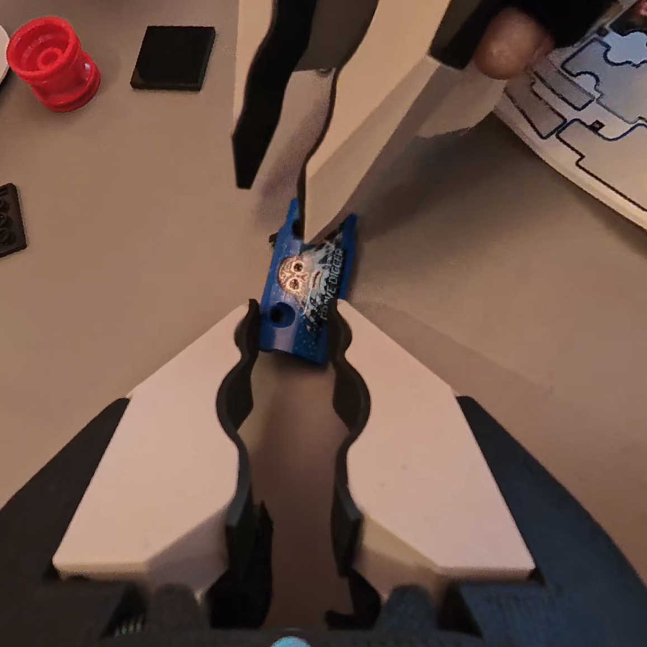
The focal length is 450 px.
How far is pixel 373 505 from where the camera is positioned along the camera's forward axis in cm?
7.0

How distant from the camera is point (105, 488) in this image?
70 mm

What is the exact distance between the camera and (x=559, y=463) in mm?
142

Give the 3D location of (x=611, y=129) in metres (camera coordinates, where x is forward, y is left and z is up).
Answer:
(0.173, -0.101, 0.067)

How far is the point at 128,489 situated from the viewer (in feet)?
0.230

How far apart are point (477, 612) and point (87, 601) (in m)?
0.051

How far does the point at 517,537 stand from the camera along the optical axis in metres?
0.067

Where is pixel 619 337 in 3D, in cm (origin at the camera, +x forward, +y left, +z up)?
(15.4, -9.5, -0.6)

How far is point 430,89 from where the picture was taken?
11.3cm

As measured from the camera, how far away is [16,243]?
0.591 feet

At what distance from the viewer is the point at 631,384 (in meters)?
0.149

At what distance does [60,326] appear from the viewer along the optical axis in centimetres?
17.0

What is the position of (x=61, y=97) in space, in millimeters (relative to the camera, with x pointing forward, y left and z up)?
(198, 115, 97)
